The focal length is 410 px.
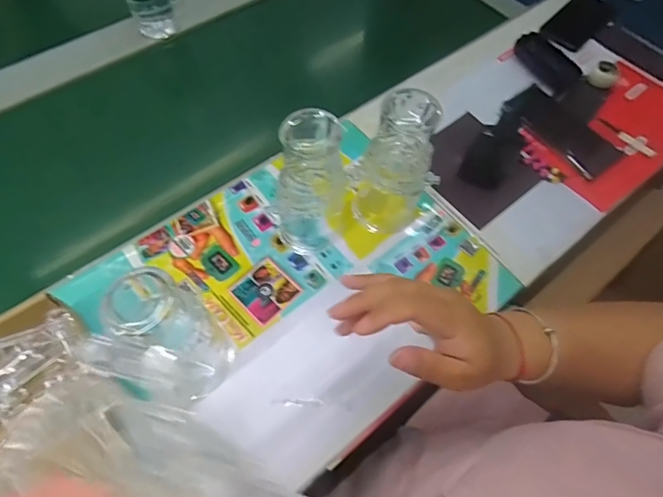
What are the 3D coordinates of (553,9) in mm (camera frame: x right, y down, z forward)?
(367, -396, 686)

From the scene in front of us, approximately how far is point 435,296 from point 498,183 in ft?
1.13

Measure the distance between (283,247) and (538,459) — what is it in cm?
32.8

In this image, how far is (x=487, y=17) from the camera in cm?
84.5

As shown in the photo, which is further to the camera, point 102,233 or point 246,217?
point 102,233

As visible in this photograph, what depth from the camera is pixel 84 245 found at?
1.15 m

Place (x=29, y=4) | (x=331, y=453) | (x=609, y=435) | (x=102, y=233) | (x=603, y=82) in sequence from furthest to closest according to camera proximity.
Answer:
(x=29, y=4) > (x=102, y=233) > (x=603, y=82) > (x=331, y=453) > (x=609, y=435)

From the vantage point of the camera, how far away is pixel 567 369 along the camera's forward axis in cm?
36.6

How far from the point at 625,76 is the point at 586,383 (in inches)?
20.94

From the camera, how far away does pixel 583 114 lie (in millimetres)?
658

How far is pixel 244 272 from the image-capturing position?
483 millimetres

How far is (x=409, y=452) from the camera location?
18.34 inches

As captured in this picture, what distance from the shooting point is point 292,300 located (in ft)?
1.54

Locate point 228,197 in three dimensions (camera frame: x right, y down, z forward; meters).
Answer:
(-0.131, -0.065, 0.527)

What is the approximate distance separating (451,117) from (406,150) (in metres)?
0.38

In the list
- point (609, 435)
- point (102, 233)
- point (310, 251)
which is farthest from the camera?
point (102, 233)

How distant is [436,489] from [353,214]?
11.99 inches

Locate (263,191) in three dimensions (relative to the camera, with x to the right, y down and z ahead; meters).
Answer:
(-0.087, -0.072, 0.529)

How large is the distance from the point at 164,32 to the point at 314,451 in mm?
658

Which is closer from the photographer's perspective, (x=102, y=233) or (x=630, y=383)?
(x=630, y=383)

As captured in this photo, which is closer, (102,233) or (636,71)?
(636,71)

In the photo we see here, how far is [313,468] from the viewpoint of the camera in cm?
39.9

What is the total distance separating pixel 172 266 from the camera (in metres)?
0.48
